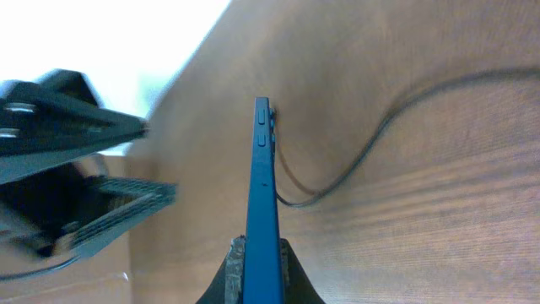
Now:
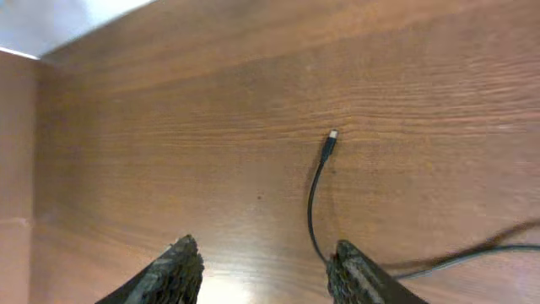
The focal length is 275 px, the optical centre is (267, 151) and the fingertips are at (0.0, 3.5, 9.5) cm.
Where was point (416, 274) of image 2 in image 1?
[339, 183]
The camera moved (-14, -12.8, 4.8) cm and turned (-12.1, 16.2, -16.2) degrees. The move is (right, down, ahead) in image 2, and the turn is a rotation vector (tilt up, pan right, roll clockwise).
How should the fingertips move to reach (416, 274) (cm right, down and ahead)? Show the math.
Same point in image 1: (339, 183)
Lens distortion: small
Without the rotation = (339, 183) rotated by (12.1, -16.2, 16.2) degrees = (257, 132)
Shift in x = 257 - 416 = -159 px
Pixels from centre = 257 - 267 = -10 px
Depth = (focal length * move right - pixels from centre * move ahead) / shift = (275 * (-14) - (-10) * 4.8) / (-159) = (-3850 - (-48)) / (-159) = -3802 / (-159) = 23.9 cm
Right of the camera ~ 13.1 cm
Down from the camera ~ 10.9 cm
From the fingertips = (right, down, depth) - fingertips = (13.1, 10.9, 23.9) - (0.0, 3.5, 9.5) = (13.1, 7.4, 14.4) cm
If I closed now, would that point be between the fingertips? no
